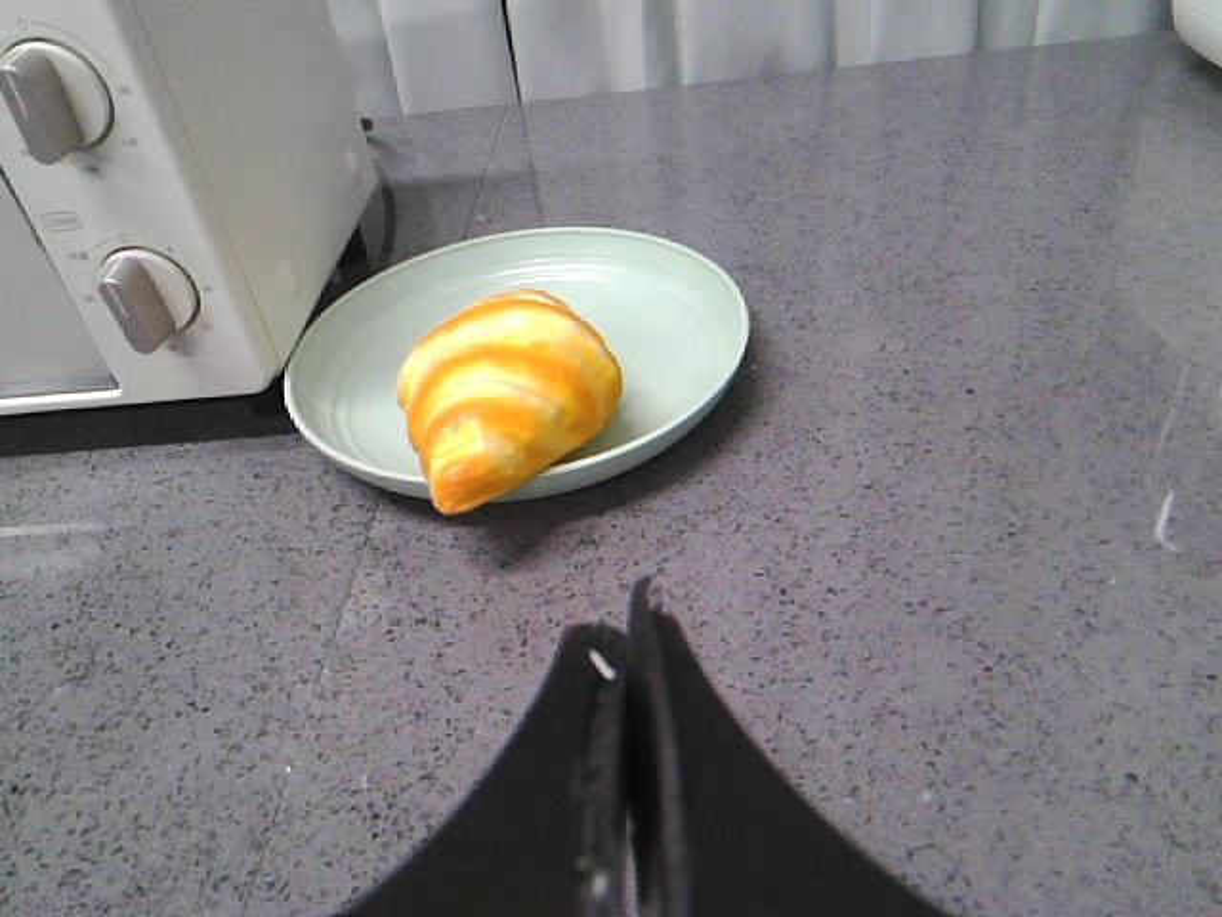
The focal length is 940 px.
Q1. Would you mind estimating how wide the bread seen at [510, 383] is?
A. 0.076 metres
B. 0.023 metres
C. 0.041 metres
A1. A. 0.076 metres

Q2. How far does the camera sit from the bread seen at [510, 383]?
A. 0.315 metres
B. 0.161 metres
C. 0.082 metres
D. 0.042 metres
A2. A. 0.315 metres

